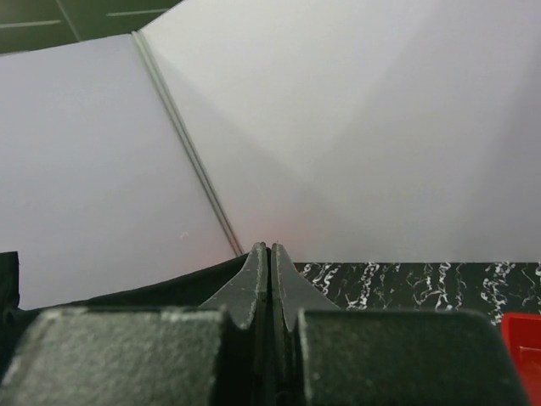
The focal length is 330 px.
Looking at this photo, what's the depth of the point at (369, 99)? Roughly is fine. Reply in plain English.
Answer:
Depth: 0.83 meters.
Looking at this photo, what's the depth of the point at (74, 61)? Roughly is fine. Reply in plain English.
Answer:
Depth: 0.93 meters.
Looking at this photo, what's the depth of the point at (159, 160)? Roughly is fine. Reply in plain English.
Answer:
Depth: 1.12 meters.
Looking at this photo, what's the depth of the point at (357, 65)? Roughly is fine. Reply in plain English.
Answer:
Depth: 0.81 meters.
Looking at this photo, what's the depth of the point at (123, 107)? Roughly is fine. Reply in plain English.
Answer:
Depth: 1.03 meters.
